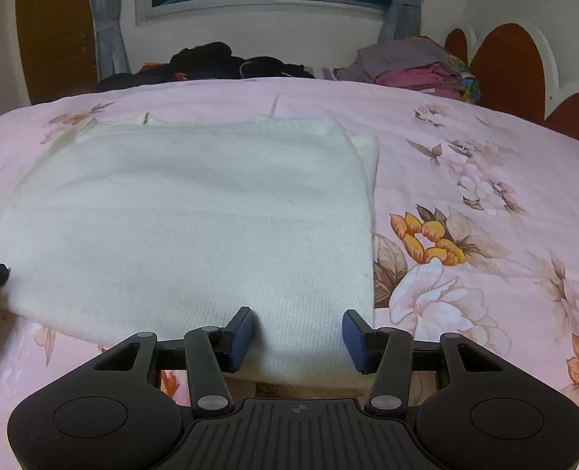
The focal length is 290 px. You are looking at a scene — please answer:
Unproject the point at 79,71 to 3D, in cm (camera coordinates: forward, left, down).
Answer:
(143.6, 148.3, -117.0)

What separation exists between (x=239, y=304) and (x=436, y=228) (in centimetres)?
16.7

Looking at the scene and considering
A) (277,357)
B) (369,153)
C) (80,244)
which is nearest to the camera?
(277,357)

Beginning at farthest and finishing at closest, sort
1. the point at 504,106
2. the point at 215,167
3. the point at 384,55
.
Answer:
the point at 384,55
the point at 504,106
the point at 215,167

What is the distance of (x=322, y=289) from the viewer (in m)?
0.175

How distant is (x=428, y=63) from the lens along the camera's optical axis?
1.073 metres

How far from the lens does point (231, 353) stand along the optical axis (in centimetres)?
9.4

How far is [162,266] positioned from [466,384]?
0.179 metres

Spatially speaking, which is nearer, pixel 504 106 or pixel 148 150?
pixel 148 150

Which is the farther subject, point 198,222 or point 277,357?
point 198,222

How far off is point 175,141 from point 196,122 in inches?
2.21

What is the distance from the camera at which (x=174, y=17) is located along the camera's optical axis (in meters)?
1.383

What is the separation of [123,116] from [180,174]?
219 mm

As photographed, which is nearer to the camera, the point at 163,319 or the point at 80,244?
the point at 163,319

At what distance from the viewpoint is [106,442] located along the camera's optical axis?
37mm

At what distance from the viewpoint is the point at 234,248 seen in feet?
0.635

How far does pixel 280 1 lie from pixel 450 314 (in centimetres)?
193.5

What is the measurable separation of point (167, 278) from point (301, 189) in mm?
125

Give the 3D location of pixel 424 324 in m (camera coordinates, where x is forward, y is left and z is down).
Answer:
(0.161, -0.083, 0.055)

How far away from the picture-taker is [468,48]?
1171 millimetres

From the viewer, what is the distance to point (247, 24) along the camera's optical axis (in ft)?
4.814

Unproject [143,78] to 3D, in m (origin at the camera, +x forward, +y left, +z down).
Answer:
(0.993, 0.611, -0.660)

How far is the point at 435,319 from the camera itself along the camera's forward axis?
163 mm
